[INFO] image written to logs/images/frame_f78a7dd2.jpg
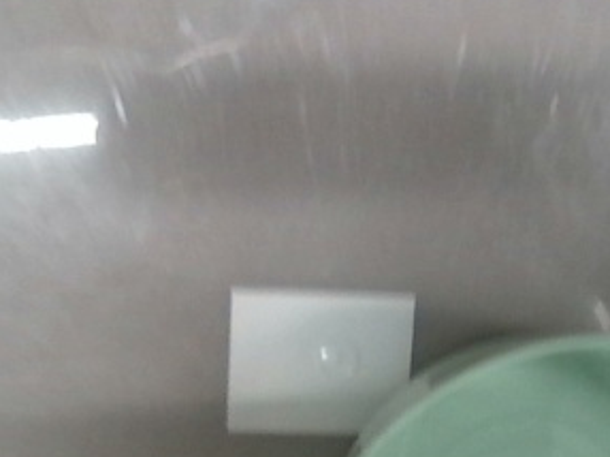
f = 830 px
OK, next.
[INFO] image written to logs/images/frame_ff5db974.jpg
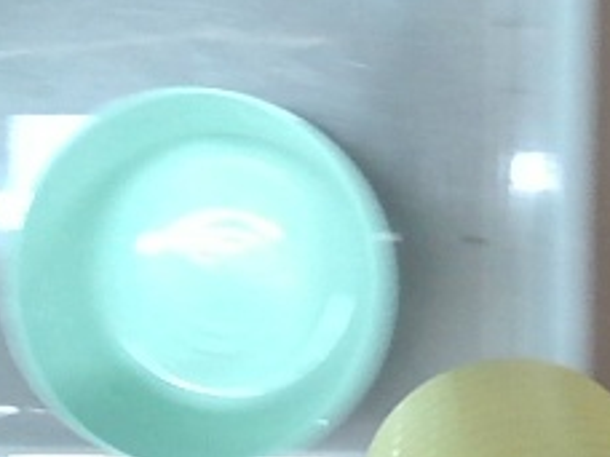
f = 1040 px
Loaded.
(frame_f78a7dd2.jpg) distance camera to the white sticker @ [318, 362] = 0.21 m
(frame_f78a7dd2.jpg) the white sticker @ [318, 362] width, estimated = 0.05 m
